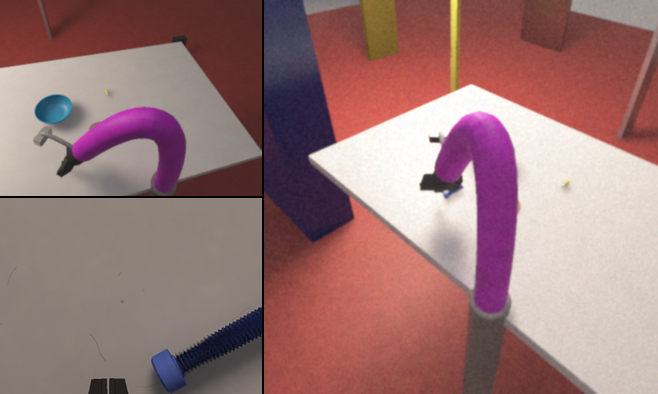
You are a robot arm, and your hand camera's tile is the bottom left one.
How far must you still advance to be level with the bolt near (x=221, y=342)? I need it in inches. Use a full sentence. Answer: For the fingertips to be even with the bolt near (x=221, y=342), the arm must advance 0.5in.
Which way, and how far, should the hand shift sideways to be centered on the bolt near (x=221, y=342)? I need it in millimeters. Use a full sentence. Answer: The side offset from the fingertips to the bolt near (x=221, y=342) works out to 52mm to the right.
